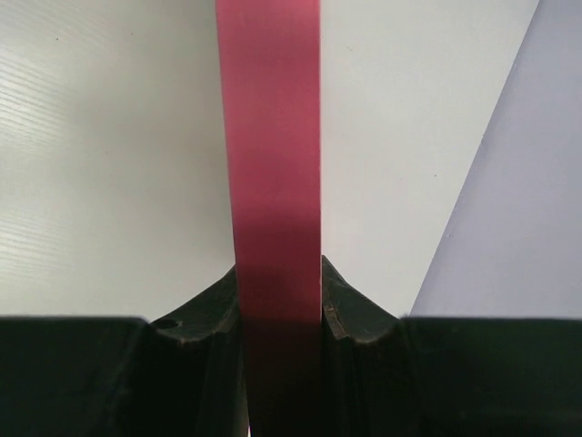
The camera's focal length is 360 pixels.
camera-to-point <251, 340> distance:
89 mm
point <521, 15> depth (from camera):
521 mm
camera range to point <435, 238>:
552 mm
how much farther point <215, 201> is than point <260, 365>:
265 mm
